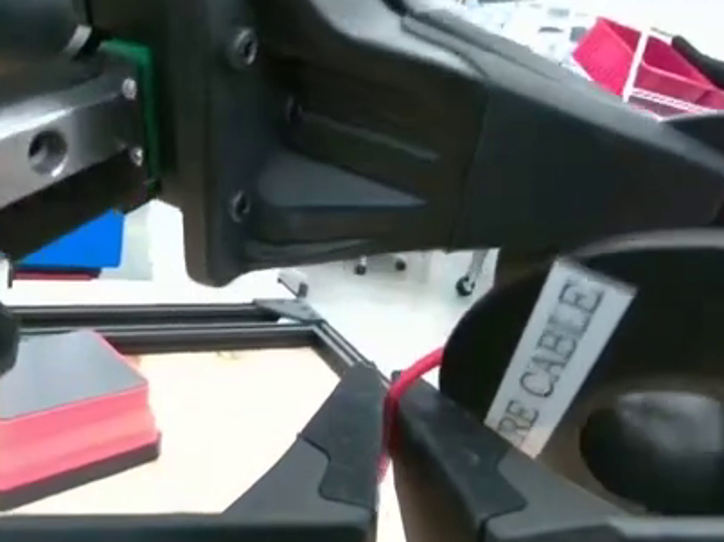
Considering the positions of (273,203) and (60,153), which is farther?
(273,203)

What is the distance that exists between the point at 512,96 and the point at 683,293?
0.122ft

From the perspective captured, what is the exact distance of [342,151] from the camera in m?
0.097

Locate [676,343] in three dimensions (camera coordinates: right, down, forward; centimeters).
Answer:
(4.6, 1.1, 8.8)

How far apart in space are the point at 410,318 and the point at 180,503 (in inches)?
101.34

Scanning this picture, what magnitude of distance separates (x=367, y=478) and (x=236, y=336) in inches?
19.77

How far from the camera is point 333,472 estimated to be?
6.5cm

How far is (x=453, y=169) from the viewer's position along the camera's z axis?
3.57 inches

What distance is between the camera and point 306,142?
9.9cm

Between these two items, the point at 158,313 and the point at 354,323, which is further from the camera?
the point at 354,323

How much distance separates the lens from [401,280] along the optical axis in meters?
3.480

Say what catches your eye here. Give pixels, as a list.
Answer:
- thin red strand [417,370]

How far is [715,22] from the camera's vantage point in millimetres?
3107

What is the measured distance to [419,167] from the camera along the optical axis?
9.2cm

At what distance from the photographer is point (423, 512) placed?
8.0 cm

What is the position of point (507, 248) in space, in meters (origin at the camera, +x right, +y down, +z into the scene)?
(0.023, -0.004, 0.096)

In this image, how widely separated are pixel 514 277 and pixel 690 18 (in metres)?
3.702

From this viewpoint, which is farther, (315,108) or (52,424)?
(52,424)
